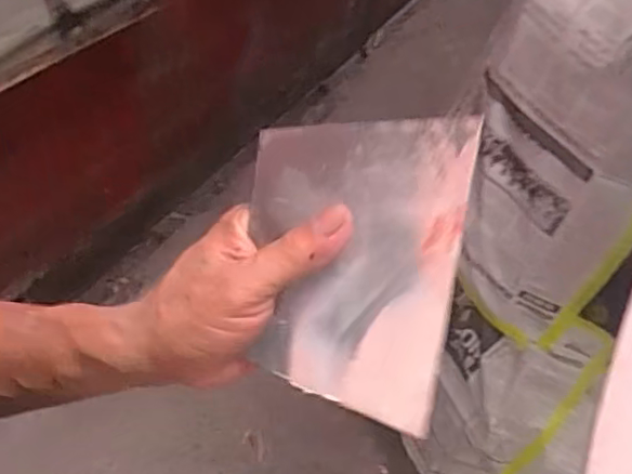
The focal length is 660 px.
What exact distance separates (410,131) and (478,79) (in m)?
0.665

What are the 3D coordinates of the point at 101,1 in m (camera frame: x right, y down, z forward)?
(-0.369, -0.405, 1.136)

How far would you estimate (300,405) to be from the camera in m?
1.495

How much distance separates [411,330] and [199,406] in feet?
4.015

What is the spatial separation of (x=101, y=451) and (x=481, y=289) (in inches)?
34.90

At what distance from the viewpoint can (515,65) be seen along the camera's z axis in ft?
2.726

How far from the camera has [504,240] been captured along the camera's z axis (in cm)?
87.3

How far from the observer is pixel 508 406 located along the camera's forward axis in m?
0.969

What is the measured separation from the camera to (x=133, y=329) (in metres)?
0.314

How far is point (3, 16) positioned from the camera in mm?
1009

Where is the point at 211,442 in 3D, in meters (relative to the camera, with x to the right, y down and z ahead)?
(-0.224, 0.441, 1.421)

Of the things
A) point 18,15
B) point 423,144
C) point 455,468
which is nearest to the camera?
point 423,144

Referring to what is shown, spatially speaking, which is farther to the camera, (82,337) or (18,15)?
(18,15)

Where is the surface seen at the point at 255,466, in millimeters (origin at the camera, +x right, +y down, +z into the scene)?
(-128, 490, 1409)

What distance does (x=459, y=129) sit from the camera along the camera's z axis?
282 mm

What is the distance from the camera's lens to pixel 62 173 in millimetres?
1469

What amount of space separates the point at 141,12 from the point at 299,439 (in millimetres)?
941

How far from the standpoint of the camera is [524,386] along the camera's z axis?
0.955 m

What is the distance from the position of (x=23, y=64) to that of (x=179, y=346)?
93.5cm

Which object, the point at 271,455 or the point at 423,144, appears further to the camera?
the point at 271,455

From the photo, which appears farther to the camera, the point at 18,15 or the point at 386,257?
the point at 18,15

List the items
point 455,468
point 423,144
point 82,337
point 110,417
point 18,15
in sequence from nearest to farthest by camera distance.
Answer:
point 423,144 < point 82,337 < point 18,15 < point 455,468 < point 110,417

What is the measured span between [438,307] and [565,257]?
23.37 inches
